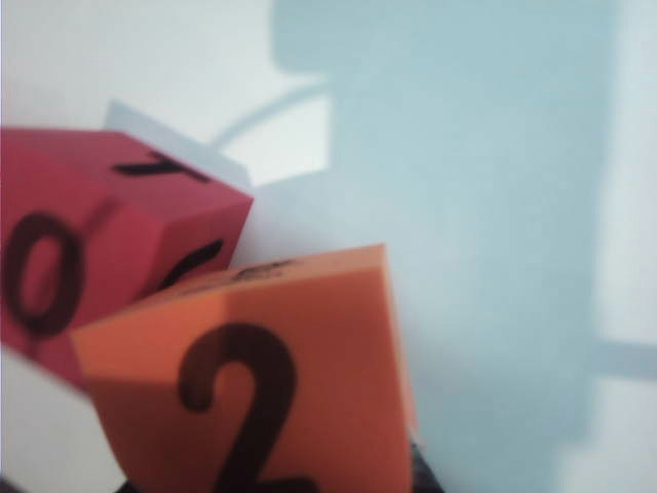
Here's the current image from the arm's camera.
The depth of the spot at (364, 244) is 146 mm.
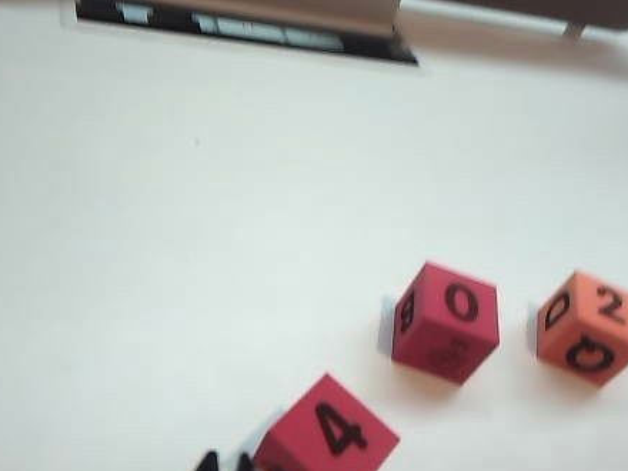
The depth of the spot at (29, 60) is 529 mm.
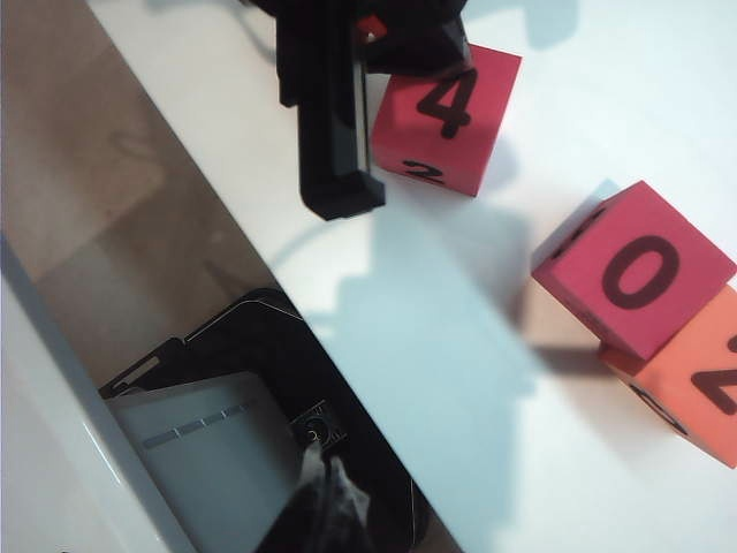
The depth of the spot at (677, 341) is 206 mm.
